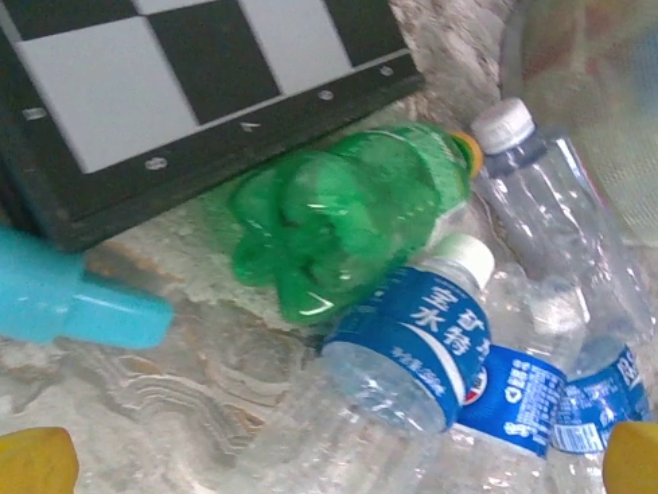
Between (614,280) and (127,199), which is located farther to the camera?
(614,280)

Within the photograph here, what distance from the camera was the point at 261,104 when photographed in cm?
19.6

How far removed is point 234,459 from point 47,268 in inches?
4.28

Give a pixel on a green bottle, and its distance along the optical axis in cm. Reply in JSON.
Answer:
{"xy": [337, 216], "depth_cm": 17.6}

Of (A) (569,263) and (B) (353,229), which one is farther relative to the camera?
(A) (569,263)

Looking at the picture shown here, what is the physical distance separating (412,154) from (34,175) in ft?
0.44

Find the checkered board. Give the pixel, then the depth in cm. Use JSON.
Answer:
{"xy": [162, 41], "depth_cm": 17.6}

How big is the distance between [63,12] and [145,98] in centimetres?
3.3

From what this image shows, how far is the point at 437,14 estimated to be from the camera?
1.088ft

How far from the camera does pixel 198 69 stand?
0.18 meters

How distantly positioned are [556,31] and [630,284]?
0.548ft

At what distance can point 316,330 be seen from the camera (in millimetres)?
247

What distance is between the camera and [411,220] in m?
0.20

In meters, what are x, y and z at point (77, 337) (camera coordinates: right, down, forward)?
(-0.080, 0.029, 0.167)

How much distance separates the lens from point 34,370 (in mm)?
176

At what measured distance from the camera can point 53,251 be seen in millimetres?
160

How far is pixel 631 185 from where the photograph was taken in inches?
12.45

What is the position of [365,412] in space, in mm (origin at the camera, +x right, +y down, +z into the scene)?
(13, 59, 188)

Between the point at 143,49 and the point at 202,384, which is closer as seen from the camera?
the point at 143,49
